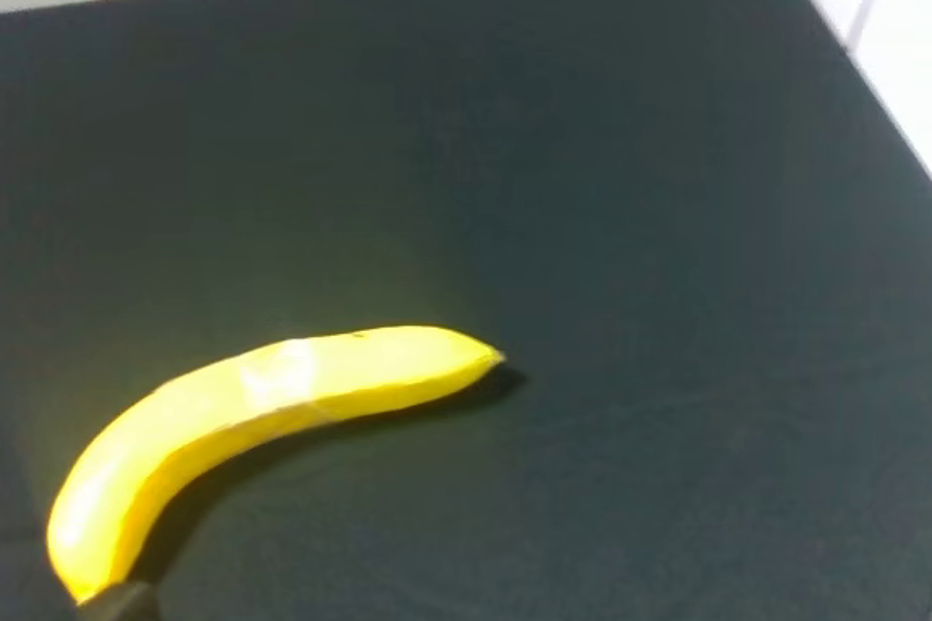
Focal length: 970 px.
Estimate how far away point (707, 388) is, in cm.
44.3
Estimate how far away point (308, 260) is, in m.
0.486
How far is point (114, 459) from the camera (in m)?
0.374
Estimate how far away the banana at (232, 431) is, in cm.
37.4
